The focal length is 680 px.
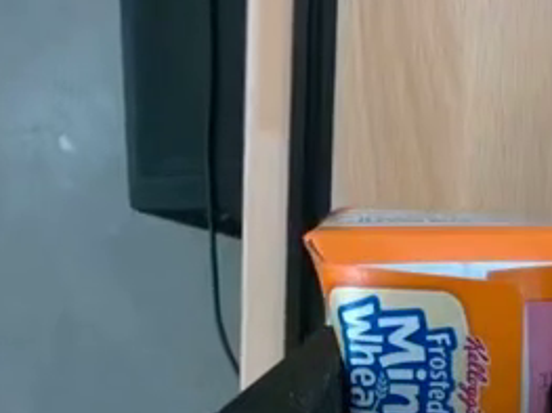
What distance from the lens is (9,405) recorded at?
1.276 meters

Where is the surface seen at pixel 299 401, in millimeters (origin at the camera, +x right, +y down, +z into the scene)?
(3, 22, 77)

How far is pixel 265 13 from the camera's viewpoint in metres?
0.276

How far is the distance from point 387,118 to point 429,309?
160mm

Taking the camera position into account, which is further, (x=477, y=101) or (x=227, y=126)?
(x=227, y=126)

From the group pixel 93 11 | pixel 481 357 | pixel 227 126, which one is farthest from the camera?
pixel 93 11

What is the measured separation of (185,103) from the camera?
25.57 inches

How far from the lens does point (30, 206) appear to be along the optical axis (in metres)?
1.236

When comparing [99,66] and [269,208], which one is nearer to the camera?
[269,208]

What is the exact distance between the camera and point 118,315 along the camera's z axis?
47.72 inches

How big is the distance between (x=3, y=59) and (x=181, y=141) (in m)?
0.706

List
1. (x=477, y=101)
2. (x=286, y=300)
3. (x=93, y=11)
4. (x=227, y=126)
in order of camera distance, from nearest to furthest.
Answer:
(x=477, y=101), (x=286, y=300), (x=227, y=126), (x=93, y=11)

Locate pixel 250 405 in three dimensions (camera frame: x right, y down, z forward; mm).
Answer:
(-3, 22, 76)

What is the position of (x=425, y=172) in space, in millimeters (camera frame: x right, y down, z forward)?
(53, -12, 238)

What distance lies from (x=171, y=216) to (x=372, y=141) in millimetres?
465

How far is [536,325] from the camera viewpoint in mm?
85

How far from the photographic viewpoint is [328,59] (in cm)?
25.0

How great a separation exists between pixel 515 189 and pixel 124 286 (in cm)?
104.0

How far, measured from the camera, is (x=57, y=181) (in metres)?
1.220

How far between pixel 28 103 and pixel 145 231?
11.51 inches

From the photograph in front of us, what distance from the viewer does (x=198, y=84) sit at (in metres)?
0.645

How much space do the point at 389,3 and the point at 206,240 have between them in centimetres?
94.7

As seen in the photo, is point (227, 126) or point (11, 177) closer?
point (227, 126)
